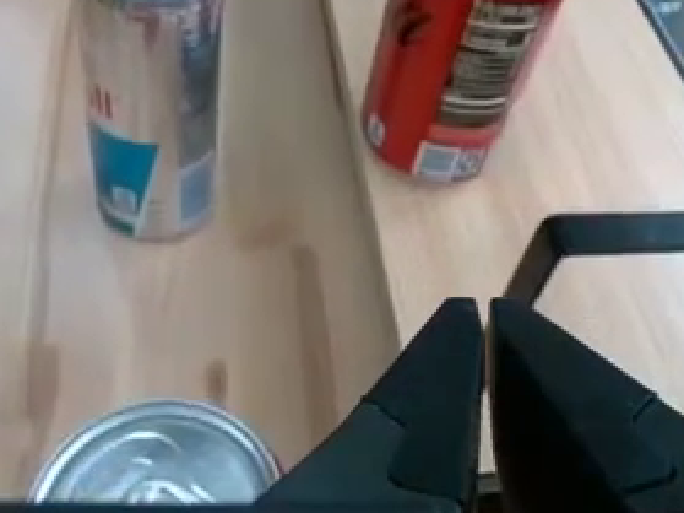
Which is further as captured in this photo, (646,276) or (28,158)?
(28,158)

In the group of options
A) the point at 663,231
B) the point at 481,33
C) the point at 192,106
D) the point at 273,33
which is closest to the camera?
the point at 663,231

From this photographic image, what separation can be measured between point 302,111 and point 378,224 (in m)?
0.123

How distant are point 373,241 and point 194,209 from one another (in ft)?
0.276

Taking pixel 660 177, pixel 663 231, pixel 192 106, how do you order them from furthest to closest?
1. pixel 660 177
2. pixel 192 106
3. pixel 663 231

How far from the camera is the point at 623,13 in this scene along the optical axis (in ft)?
1.515

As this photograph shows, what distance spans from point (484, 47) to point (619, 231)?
14.1 cm

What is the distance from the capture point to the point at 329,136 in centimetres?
42.6

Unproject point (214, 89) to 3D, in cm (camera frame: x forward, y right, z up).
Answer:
(32.1, -5.0, 6.7)

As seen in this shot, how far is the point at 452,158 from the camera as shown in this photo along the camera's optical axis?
0.337 metres

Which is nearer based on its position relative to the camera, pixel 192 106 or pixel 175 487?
pixel 175 487

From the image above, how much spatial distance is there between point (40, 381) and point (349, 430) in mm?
283

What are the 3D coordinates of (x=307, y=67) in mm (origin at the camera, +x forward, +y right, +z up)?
(457, -19, 109)

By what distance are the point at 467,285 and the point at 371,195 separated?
59 mm

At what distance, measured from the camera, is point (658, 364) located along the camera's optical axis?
313mm

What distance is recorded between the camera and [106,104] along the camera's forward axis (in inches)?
12.07

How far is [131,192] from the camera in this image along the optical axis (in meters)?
0.343

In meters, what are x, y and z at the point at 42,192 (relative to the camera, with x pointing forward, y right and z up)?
(0.380, -0.136, 0.030)

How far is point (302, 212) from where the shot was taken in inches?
15.51

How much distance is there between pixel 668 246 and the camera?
165 mm

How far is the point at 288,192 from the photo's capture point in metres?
0.400

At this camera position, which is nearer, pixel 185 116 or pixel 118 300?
pixel 185 116

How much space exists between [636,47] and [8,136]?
0.340 meters
